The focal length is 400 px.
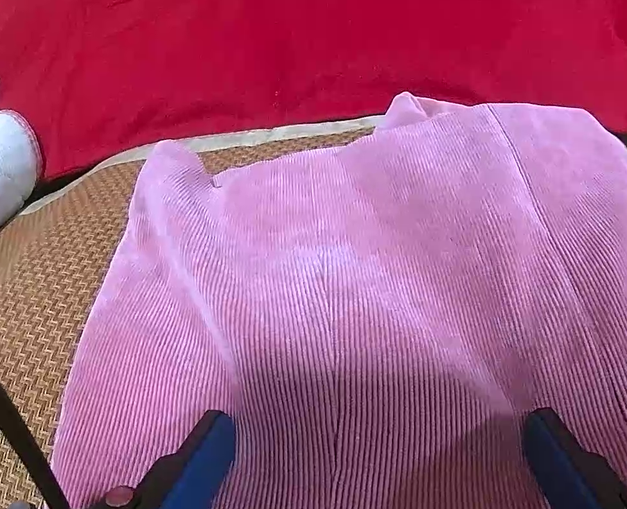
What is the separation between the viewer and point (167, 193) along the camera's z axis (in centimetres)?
19.1

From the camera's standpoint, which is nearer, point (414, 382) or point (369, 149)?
point (414, 382)

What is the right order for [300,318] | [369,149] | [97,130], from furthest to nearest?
[97,130], [369,149], [300,318]

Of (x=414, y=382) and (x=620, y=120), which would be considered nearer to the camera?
(x=414, y=382)

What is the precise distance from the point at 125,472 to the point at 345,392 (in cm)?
7.8

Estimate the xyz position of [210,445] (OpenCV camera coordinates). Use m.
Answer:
(-0.030, 0.051, 0.096)

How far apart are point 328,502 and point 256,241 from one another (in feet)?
0.37

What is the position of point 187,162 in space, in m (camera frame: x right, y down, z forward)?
(-0.073, -0.054, 0.214)

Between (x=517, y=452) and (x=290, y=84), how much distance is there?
372 mm

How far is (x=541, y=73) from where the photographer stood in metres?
0.32

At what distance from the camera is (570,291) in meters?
0.12

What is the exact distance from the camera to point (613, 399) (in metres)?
0.09

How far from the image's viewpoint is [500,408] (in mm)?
106

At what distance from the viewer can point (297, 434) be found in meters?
0.11

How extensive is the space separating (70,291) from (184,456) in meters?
0.20

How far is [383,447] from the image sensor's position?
0.345 ft

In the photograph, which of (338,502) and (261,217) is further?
(261,217)

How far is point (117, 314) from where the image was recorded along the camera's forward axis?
0.14 m

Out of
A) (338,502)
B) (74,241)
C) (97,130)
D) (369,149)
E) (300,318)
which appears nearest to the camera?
(338,502)

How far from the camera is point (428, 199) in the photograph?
0.543ft

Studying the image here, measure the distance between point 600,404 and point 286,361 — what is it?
0.349 feet

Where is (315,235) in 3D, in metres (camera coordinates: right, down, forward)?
(0.001, -0.008, 0.169)

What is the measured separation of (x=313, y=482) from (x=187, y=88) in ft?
1.32
